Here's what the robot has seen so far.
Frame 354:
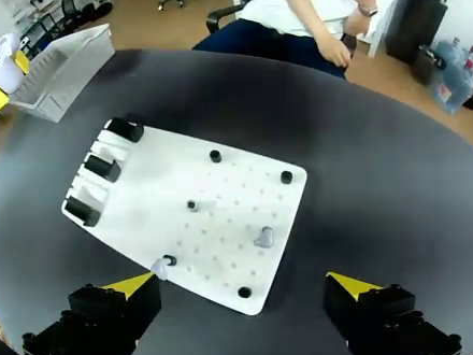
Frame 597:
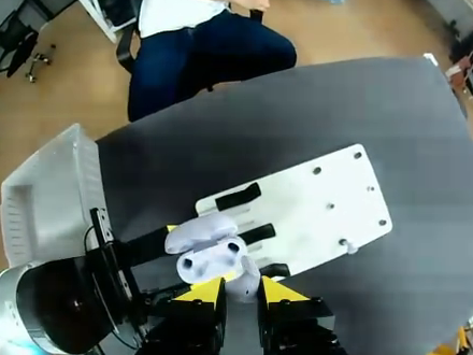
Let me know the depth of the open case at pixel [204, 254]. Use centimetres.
The camera is 14.3 cm from the open case at pixel [204, 254].
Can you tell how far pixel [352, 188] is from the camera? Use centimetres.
Maybe 33.6 cm.
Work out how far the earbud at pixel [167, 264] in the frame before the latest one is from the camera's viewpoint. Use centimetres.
Roughly 20.0 cm from the viewpoint.
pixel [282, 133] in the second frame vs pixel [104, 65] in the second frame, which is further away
The more distant is pixel [104, 65] in the second frame.
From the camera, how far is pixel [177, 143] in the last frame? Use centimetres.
It's 38.9 cm away.
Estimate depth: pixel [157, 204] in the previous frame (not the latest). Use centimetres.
The camera is 24.2 cm from pixel [157, 204] in the previous frame (not the latest).
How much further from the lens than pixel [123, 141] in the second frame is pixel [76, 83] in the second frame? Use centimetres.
My estimate is 104.6 cm.
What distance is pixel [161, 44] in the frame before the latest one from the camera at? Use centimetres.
Around 173.6 cm.
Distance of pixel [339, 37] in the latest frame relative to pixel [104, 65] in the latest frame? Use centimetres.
I get 176.6 cm.
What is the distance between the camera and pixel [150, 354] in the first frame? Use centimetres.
It's 17.7 cm away.
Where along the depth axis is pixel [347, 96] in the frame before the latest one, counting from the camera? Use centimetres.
Looks like 28.6 cm.
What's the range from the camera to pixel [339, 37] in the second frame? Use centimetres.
I'd estimate 125.8 cm.
